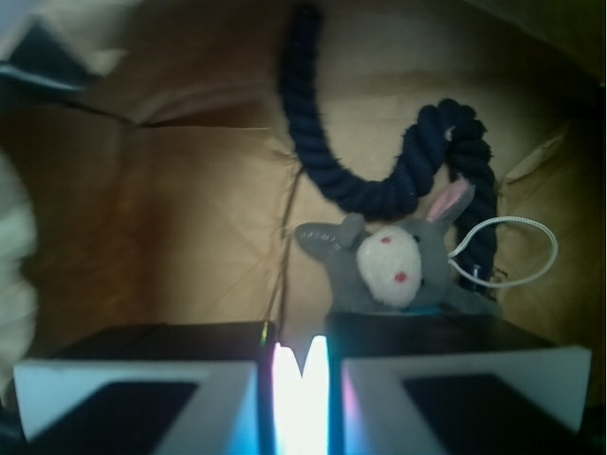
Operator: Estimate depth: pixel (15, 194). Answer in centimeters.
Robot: The depth is 8.3 cm.
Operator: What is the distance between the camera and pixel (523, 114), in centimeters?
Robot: Estimated at 13.3 cm.
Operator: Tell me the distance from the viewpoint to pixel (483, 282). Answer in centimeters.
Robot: It's roughly 13.3 cm from the lens.
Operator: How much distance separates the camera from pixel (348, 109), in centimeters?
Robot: I'd say 15.3 cm.
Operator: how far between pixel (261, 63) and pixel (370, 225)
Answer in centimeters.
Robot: 9.5 cm
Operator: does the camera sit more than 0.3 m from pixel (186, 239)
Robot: no
